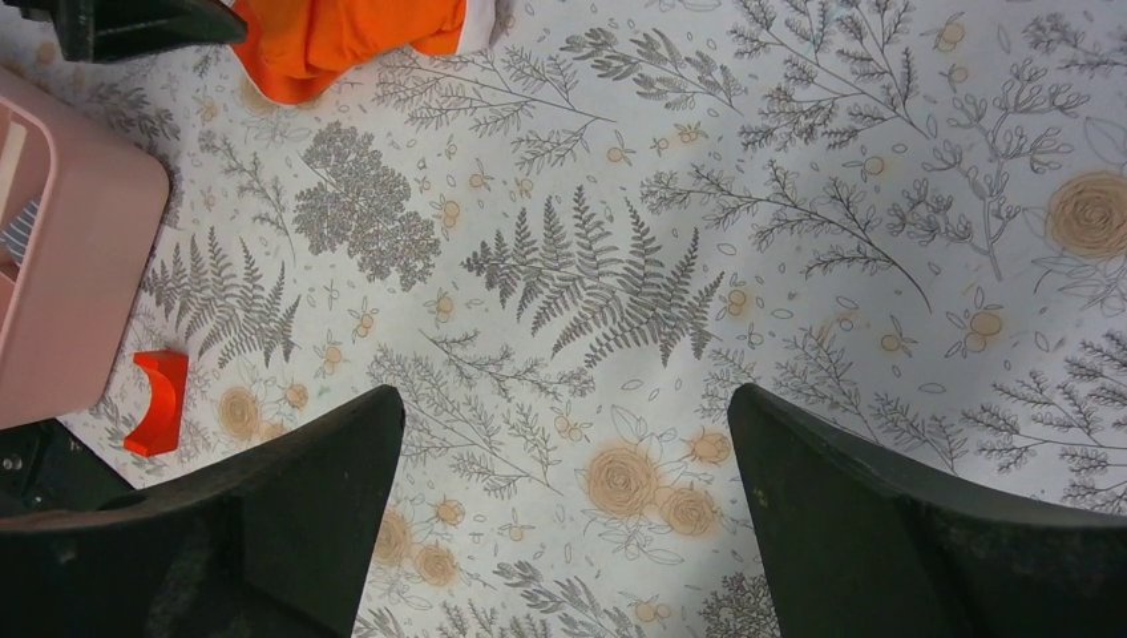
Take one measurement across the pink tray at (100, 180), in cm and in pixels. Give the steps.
Real size ≈ 22.3 cm
Edge pixels: (84, 118), (84, 408)
Size in the image = 408 - 118 = 290 px
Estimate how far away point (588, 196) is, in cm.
33.5
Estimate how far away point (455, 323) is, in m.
0.365
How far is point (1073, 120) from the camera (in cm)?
26.2
